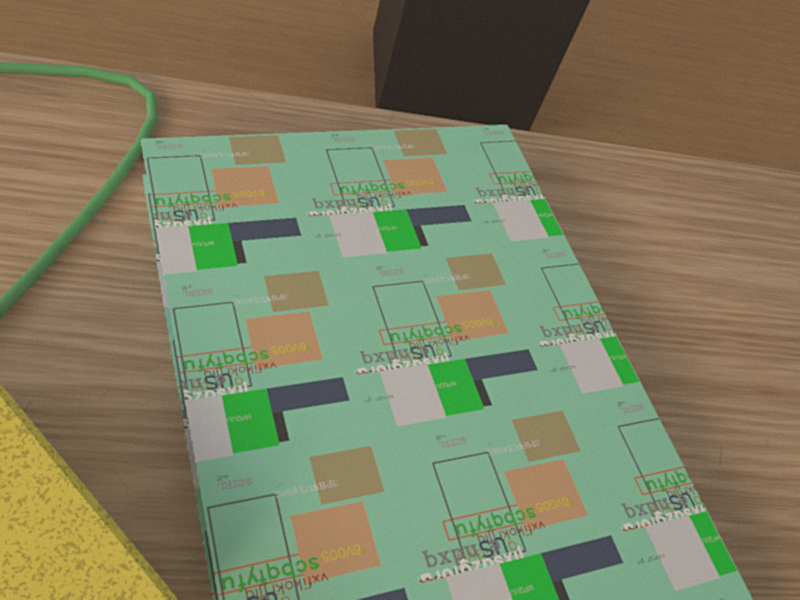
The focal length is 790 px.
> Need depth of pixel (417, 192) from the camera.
Roughly 26.9cm.
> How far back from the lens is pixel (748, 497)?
Roughly 24.7cm.
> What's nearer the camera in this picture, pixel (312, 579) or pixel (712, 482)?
Pixel (312, 579).
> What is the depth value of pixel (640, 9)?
Roughly 209.6cm.
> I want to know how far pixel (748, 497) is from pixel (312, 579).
Roughly 14.3cm.
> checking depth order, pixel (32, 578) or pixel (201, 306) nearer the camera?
Pixel (32, 578).
